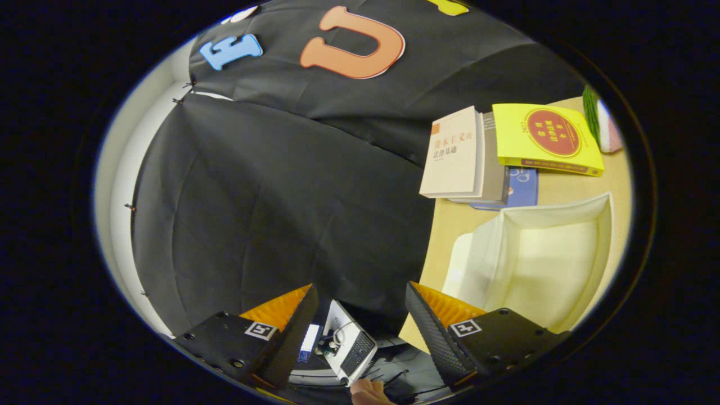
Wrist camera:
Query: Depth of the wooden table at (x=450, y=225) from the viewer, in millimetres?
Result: It's 499 millimetres away.
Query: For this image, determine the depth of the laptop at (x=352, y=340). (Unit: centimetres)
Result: 56.3 centimetres.
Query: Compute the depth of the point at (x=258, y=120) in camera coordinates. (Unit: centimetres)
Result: Close to 61.9 centimetres.
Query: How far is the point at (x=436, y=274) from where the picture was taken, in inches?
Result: Roughly 18.4 inches.
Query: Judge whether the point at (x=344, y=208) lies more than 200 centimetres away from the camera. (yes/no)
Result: No.
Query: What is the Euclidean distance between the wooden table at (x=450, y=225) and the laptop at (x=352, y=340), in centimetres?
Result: ~67.0 centimetres
